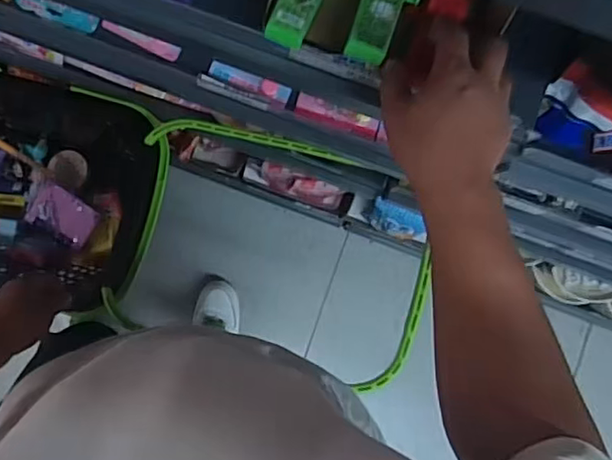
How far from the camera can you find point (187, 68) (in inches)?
30.34

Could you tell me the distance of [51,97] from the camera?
120.2 centimetres

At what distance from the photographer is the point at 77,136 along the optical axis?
1.235 m

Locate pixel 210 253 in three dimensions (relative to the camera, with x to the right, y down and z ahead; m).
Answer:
(-0.233, 0.056, 1.388)

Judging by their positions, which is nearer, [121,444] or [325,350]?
[121,444]

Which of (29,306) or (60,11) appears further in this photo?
(60,11)

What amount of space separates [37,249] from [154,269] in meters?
0.325

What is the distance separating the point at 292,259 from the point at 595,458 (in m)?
1.027

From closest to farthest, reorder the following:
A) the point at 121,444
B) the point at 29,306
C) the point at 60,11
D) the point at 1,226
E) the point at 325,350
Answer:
the point at 121,444 < the point at 29,306 < the point at 60,11 < the point at 1,226 < the point at 325,350

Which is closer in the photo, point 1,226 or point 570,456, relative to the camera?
point 570,456

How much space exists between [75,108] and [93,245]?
31.5 centimetres

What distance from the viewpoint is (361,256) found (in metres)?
1.373

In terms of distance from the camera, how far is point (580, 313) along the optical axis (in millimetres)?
1313

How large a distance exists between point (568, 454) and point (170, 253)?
1.102 metres

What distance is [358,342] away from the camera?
1337 mm

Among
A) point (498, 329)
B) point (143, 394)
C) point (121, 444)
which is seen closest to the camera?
point (121, 444)

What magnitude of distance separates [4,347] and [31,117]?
0.832m

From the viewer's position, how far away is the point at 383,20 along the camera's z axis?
0.502m

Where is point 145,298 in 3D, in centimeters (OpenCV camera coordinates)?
(-38.2, 16.1, 134.8)

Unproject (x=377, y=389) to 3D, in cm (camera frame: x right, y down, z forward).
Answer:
(9.6, 22.9, 89.4)

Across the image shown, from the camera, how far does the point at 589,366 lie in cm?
145.7

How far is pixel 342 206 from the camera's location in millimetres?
1218

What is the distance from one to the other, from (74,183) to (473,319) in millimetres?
1025
